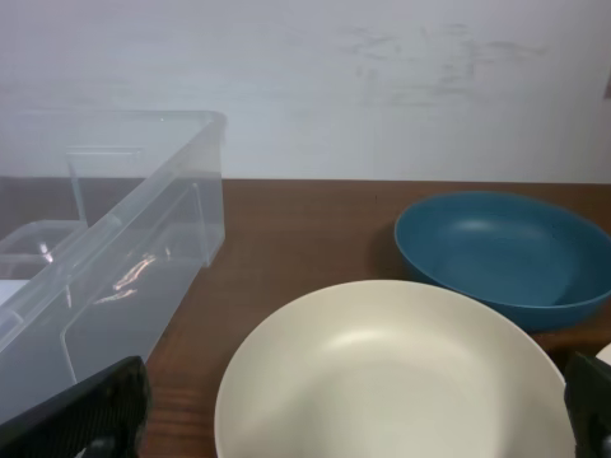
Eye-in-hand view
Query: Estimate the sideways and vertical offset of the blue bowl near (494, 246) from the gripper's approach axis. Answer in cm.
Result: 16.0 centimetres to the right and 13.7 centimetres down
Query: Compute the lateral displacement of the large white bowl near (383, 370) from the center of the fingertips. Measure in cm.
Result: 2.5 centimetres to the right
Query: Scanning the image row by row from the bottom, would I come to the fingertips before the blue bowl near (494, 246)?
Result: yes
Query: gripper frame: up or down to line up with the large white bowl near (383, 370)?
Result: down
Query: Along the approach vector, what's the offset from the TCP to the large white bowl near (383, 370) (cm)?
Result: 16.0 centimetres
